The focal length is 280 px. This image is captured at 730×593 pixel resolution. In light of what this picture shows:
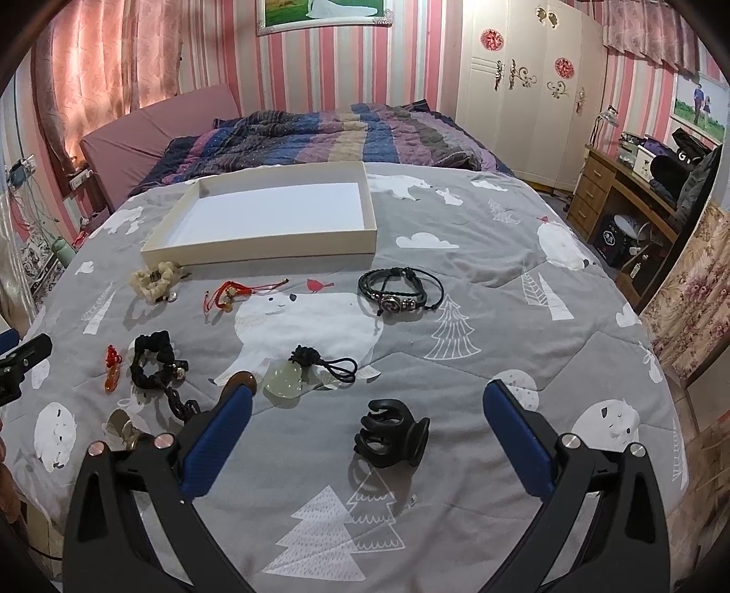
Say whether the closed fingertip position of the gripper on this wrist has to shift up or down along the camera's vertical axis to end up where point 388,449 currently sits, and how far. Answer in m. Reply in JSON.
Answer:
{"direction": "down", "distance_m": 0.059}

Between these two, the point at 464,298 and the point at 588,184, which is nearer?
the point at 464,298

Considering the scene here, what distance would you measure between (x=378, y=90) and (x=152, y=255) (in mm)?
2896

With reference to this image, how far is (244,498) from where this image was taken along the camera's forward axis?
0.494 feet

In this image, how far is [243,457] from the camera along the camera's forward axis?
17.3cm

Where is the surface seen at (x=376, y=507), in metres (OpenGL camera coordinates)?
(0.007, -0.142, -0.154)

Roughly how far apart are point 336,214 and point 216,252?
7.08 inches

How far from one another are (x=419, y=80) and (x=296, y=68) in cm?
126.1

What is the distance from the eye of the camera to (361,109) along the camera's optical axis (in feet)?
6.914

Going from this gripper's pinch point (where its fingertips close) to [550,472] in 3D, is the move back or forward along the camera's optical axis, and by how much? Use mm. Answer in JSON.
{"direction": "back", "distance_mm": 74}

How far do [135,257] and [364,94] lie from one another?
9.374ft

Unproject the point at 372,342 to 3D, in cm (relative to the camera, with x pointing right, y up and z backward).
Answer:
(0.6, -3.8, -25.0)

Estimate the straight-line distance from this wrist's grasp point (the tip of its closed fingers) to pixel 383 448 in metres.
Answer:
0.070

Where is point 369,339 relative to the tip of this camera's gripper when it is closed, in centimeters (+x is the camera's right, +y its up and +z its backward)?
(0.2, 0.1, -12.3)

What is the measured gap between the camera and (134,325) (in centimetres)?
25.1

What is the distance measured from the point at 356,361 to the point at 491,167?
51.00 inches

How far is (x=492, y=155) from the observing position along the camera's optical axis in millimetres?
1237

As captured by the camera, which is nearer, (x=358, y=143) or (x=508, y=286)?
(x=508, y=286)

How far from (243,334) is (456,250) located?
26.9 centimetres

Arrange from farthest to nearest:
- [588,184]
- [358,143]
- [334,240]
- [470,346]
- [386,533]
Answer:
[588,184]
[358,143]
[334,240]
[470,346]
[386,533]

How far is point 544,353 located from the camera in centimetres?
23.9

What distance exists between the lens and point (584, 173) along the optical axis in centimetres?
164.8

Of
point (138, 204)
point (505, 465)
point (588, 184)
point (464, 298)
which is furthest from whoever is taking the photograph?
point (588, 184)

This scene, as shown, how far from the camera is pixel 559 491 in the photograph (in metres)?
0.044

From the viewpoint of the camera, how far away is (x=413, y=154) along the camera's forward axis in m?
1.165

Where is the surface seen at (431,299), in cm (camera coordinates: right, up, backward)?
(6.9, 0.1, -28.7)

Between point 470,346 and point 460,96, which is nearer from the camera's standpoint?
point 470,346
